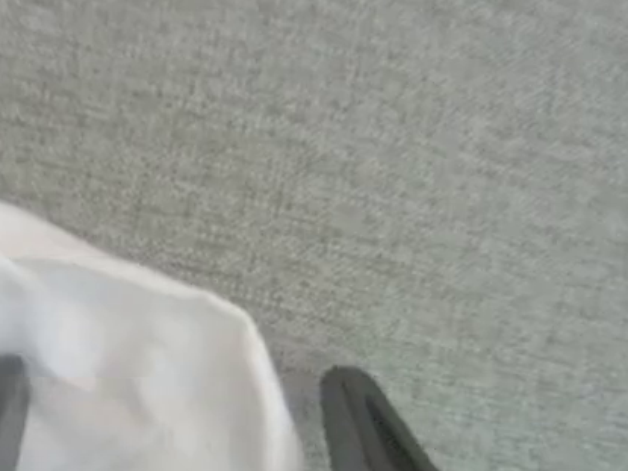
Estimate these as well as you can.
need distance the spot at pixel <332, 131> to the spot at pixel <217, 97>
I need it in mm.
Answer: Roughly 17 millimetres in a straight line.
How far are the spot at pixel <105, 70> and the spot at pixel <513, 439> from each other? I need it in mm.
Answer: Best guess: 80 millimetres.
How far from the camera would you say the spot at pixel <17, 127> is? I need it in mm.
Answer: Looks like 93 millimetres.
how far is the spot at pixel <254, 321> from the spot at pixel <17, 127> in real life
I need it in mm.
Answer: It comes to 41 millimetres.
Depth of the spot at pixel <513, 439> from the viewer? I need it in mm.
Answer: Around 119 millimetres.
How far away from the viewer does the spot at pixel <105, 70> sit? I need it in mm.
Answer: The spot at pixel <105, 70> sits about 98 millimetres away.
